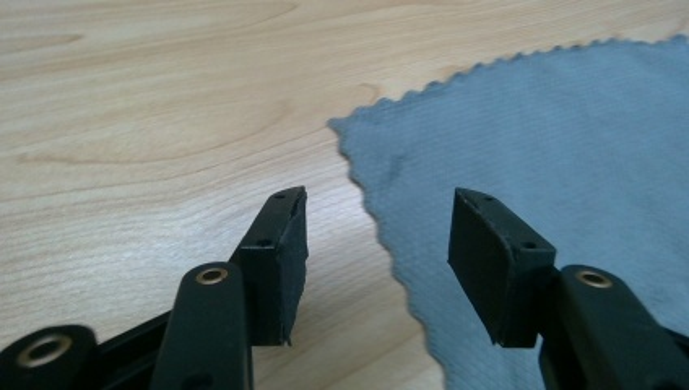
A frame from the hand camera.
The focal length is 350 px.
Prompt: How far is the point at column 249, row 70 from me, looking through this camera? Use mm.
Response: Somewhere near 158 mm.

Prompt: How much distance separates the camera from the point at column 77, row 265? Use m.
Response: Maybe 0.111 m.

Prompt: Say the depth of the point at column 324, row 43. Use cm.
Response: Approximately 17.2 cm.

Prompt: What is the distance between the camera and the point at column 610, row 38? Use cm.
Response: It's 21.0 cm away.

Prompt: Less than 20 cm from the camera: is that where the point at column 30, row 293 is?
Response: yes

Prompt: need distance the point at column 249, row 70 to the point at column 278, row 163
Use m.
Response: About 0.050 m, straight-line.

